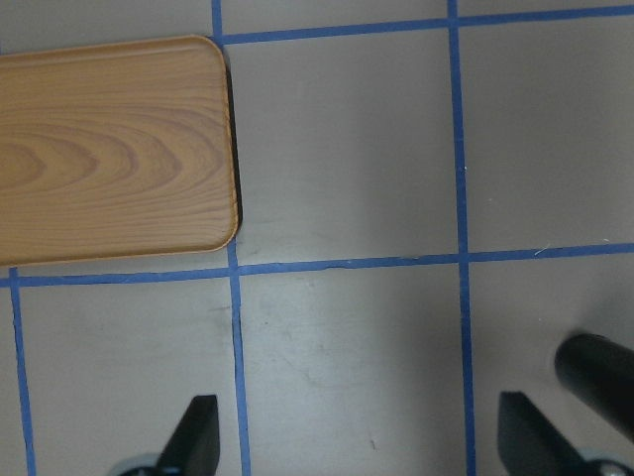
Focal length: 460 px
I'm trying to aim at the tray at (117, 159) — tell me the sideways and up/down shift.
left by 226 mm, up by 107 mm
Find the distance between the tray and the camera.
approx. 482 mm
